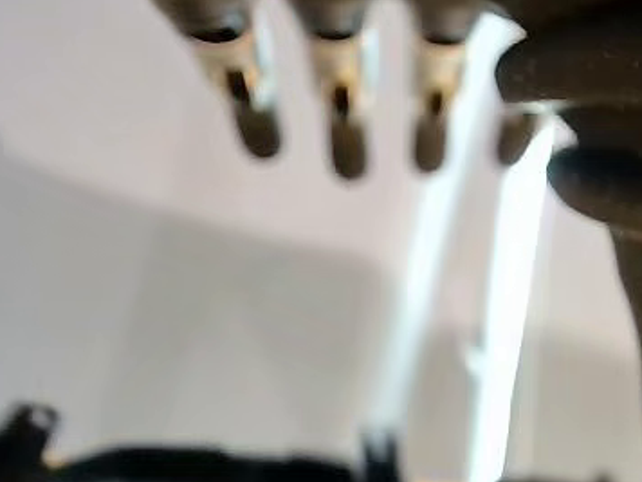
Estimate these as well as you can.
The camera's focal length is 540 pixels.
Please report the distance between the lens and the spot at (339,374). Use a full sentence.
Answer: In this image, the depth of the spot at (339,374) is roughly 802 mm.
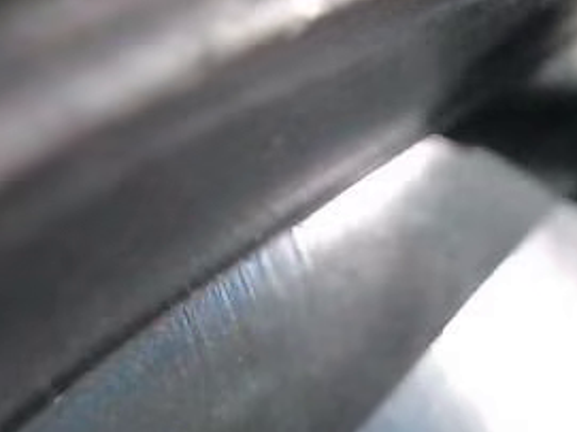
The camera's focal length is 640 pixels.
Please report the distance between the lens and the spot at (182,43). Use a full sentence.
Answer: In this image, the depth of the spot at (182,43) is roughly 66 mm.
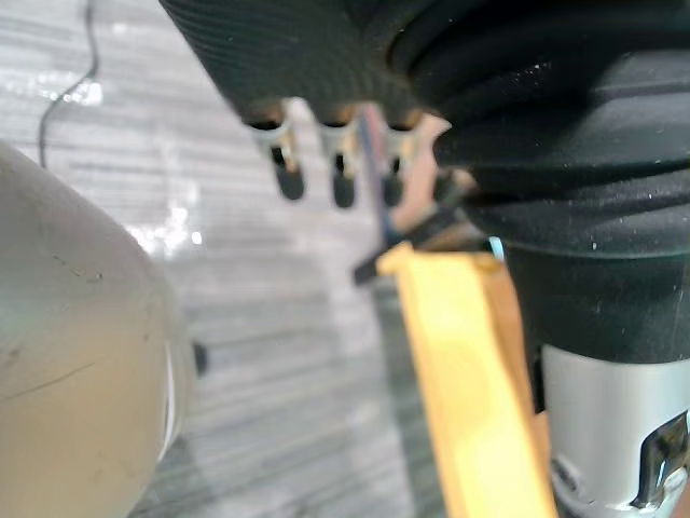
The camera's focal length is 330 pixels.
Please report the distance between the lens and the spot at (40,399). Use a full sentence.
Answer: In this image, the depth of the spot at (40,399) is roughly 100 mm.
